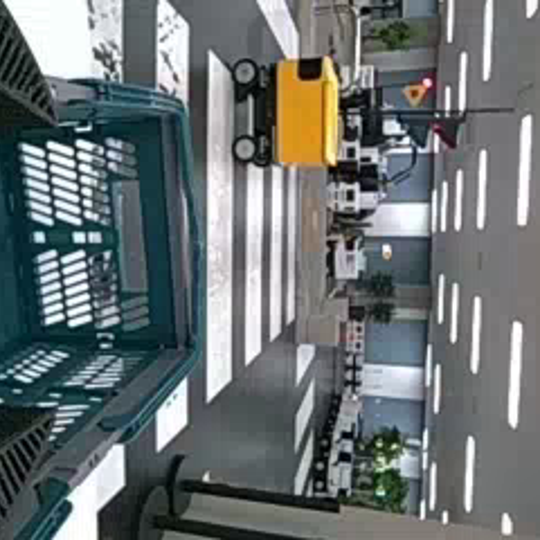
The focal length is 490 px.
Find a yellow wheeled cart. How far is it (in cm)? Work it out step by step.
Position in the image: (289, 86)
Endpoints: (285, 61), (285, 163)
Size in pixels = 163 − 61 = 102 px
True size ≈ 69.0 cm
Depth = focal length × true size / size in pixels = 490 × 69.0 / 102 = 331.5 cm
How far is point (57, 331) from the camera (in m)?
0.41
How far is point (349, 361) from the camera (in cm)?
1369.5
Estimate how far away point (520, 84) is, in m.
5.87
